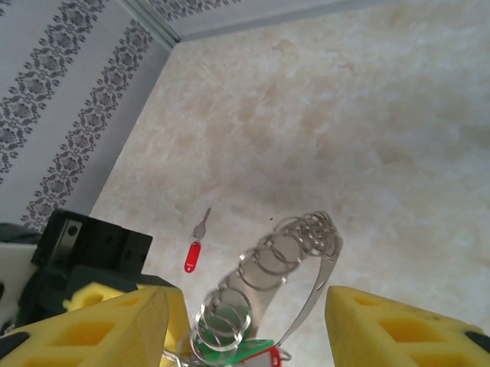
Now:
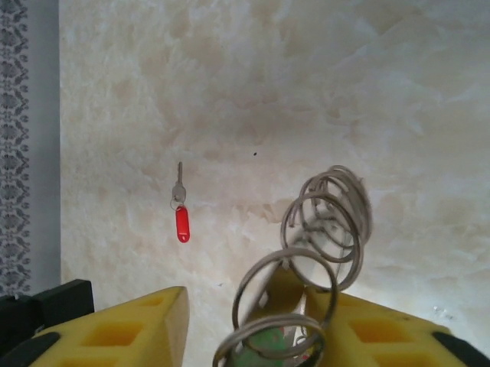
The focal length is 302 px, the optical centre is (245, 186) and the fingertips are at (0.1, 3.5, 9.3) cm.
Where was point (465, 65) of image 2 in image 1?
[433, 202]
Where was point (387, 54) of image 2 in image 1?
[385, 179]
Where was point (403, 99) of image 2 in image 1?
[388, 212]
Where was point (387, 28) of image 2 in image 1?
[388, 162]
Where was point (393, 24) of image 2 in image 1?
[393, 161]
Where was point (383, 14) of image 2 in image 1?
[387, 152]
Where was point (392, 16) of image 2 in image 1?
[393, 156]
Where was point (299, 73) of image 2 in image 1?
[321, 172]
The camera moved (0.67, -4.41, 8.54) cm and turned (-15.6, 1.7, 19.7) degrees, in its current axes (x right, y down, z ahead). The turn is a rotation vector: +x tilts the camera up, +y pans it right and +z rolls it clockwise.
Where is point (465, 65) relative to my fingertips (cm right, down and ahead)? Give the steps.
Match in image 1: (433, 202)
Lens distortion: small
Without the rotation = (433, 202) rotated by (15.6, -1.7, -19.7) degrees = (410, 55)
Parallax in x = 410 − 465 = -55 px
Pixels from centre = 410 − 245 = 165 px
Depth = (focal length × move right − pixels from centre × move ahead) ÷ parallax = (302 × 0.67 − 165 × 8.54) ÷ (-55) = (202.34 − 1409.1) ÷ (-55) = -1206.76 ÷ (-55) = 21.9 cm
Right of the camera ≈ 16.2 cm
Down from the camera ≈ -9.0 cm
From the fingertips = (right, down, depth) − fingertips = (16.2, -9.0, 21.9) − (0.1, 3.5, 9.3) = (16.1, -12.5, 12.6) cm
If I closed now, would that point be between the fingertips? no
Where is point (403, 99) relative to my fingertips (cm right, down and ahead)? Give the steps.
Match in image 1: (388, 212)
Lens distortion: small
Without the rotation = (388, 212) rotated by (15.6, -1.7, -19.7) degrees = (368, 81)
Parallax in x = 368 − 403 = -35 px
Pixels from centre = 368 − 245 = 123 px
Depth = (focal length × move right − pixels from centre × move ahead) ÷ parallax = (302 × 0.67 − 123 × 8.54) ÷ (-35) = (202.34 − 1050.42) ÷ (-35) = -848.08 ÷ (-35) = 24.2 cm
Right of the camera ≈ 12.9 cm
Down from the camera ≈ -7.1 cm
From the fingertips = (right, down, depth) − fingertips = (12.9, -7.1, 24.2) − (0.1, 3.5, 9.3) = (12.8, -10.6, 14.9) cm
If I closed now, would that point be between the fingertips? no
